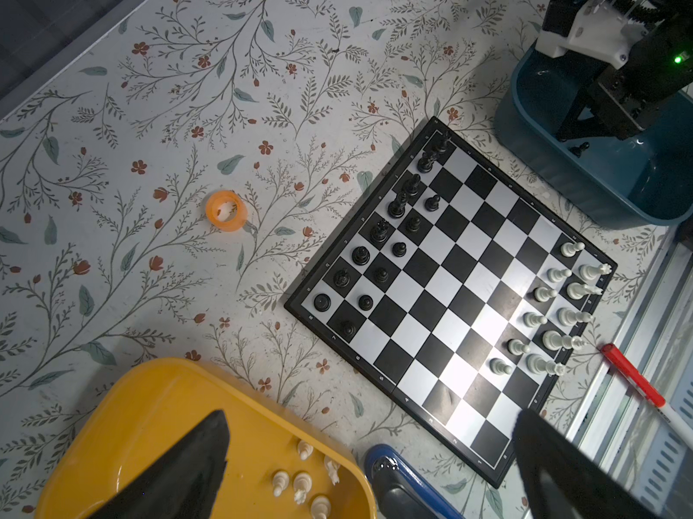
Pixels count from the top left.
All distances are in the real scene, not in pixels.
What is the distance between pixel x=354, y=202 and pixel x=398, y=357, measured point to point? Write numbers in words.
one hundred seventy-five millimetres
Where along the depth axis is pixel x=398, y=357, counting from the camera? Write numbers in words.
three hundred six millimetres
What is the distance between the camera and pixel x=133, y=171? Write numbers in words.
three hundred fifty-five millimetres
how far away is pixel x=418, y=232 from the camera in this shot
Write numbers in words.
three hundred thirty millimetres
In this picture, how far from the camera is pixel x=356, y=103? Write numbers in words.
three hundred seventy-four millimetres
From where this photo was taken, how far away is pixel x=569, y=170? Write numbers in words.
three hundred fourteen millimetres
